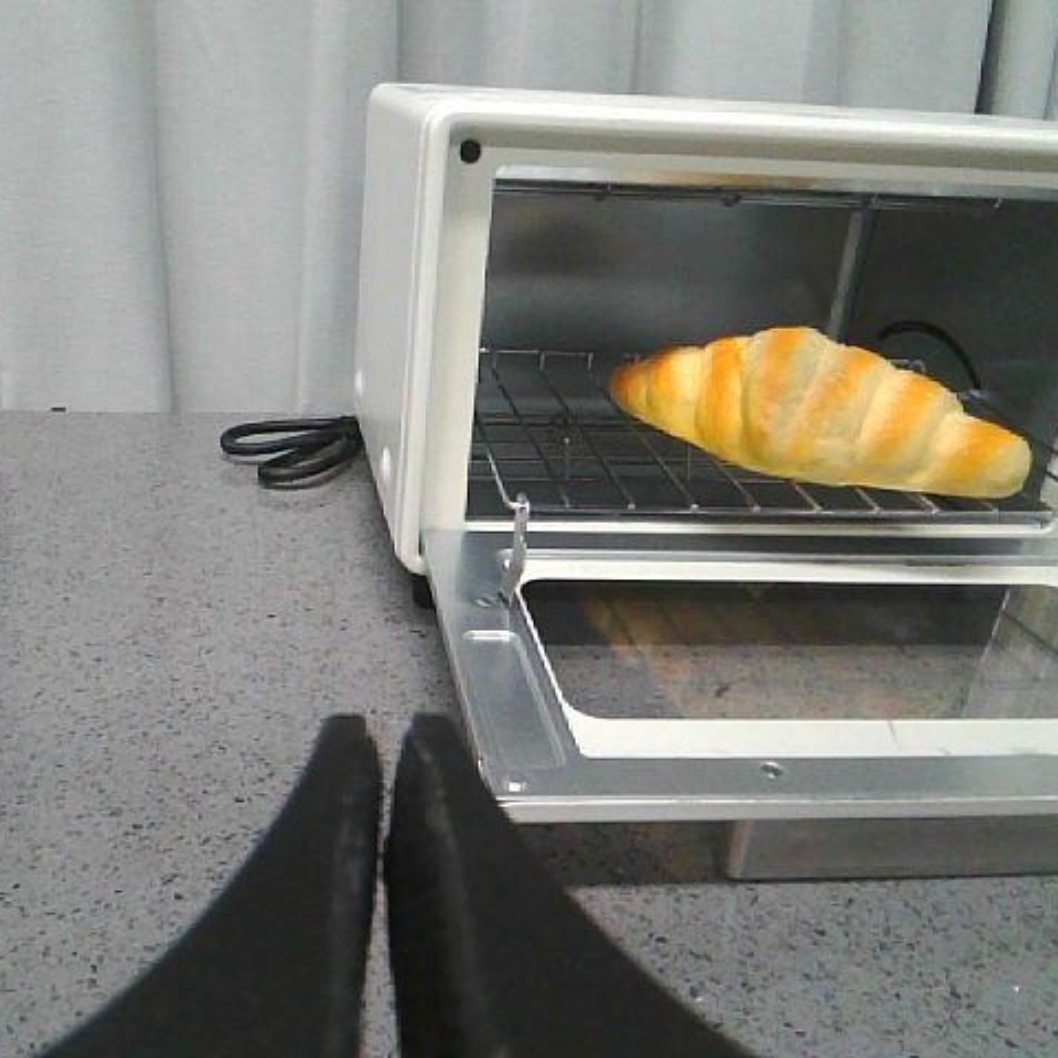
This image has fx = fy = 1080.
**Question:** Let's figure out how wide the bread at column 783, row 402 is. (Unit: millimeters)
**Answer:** 53 mm

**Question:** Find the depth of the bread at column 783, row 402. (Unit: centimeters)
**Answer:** 40.7 cm

